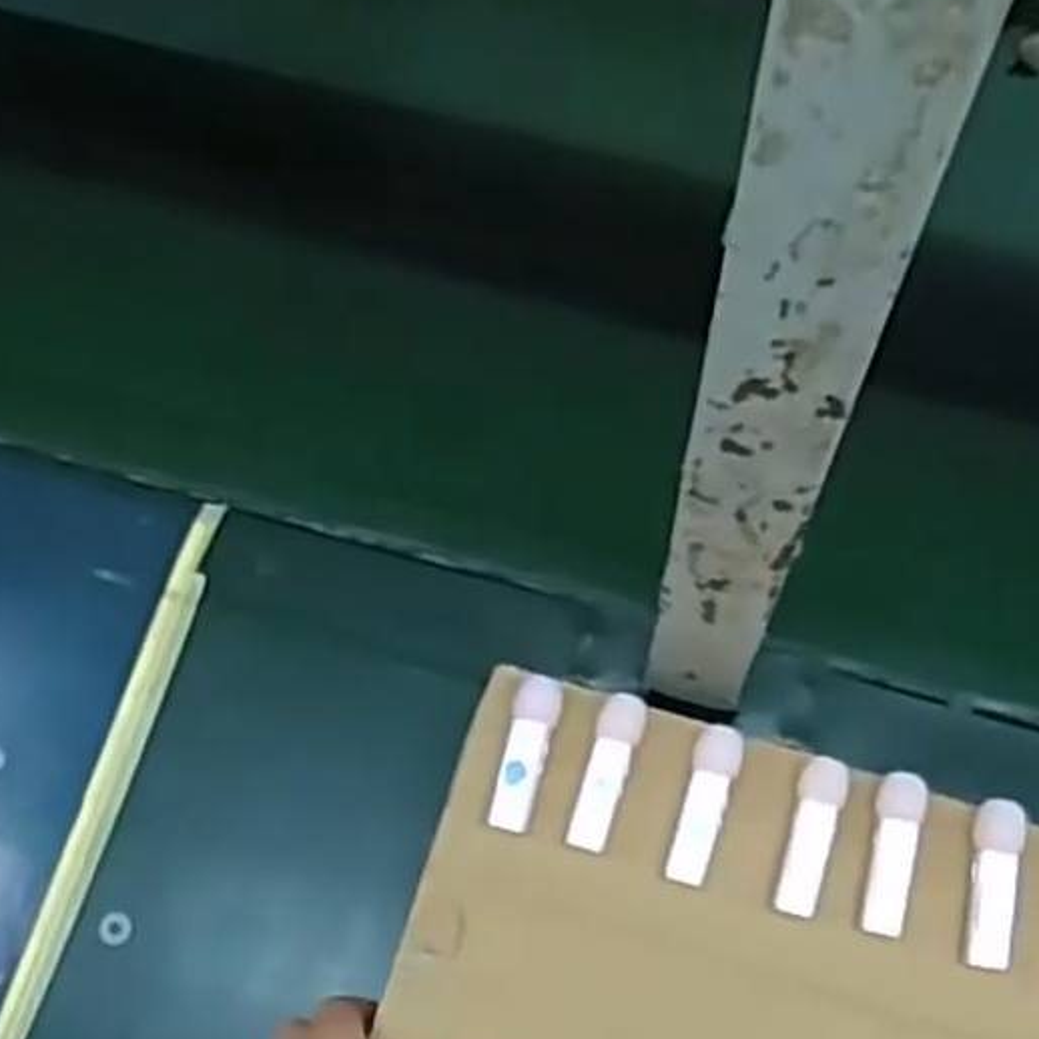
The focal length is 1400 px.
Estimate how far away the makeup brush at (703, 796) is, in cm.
56.3
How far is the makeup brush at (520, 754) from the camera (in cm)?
56.9
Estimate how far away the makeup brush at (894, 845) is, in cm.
55.2
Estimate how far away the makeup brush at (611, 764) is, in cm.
56.7
